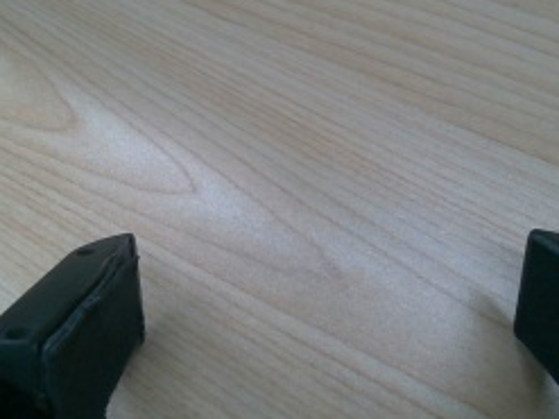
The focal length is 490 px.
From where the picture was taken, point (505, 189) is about 120 mm away.
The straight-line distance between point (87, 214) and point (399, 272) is 76 mm.
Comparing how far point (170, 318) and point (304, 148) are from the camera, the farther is point (304, 148).
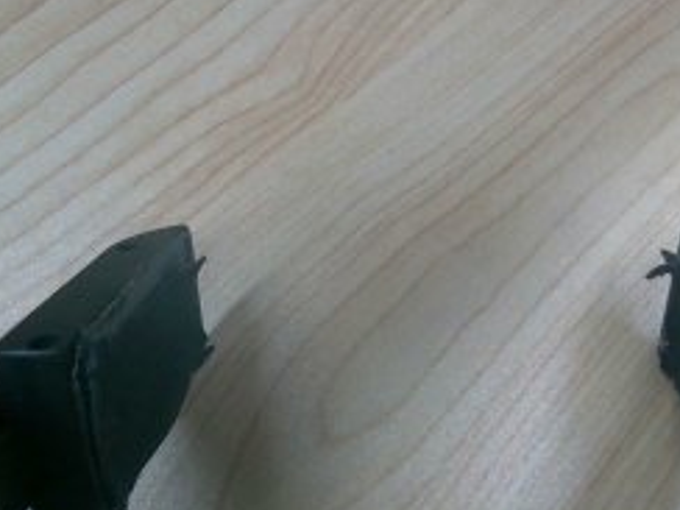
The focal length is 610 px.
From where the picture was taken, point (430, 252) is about 113 mm away.
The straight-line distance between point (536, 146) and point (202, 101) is 70 mm.
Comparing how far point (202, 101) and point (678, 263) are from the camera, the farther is point (202, 101).
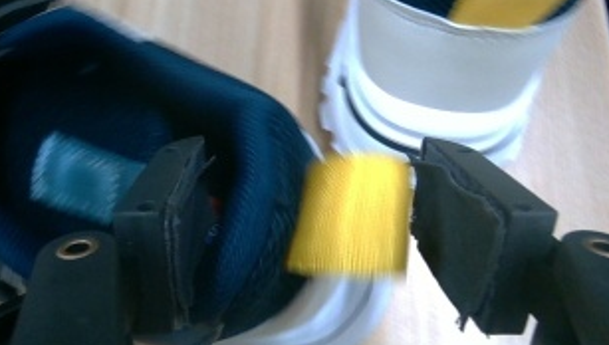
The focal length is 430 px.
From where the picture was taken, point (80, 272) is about 65 mm away.
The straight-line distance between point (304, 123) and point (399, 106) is 58 mm.
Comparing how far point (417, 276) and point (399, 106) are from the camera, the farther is point (417, 276).
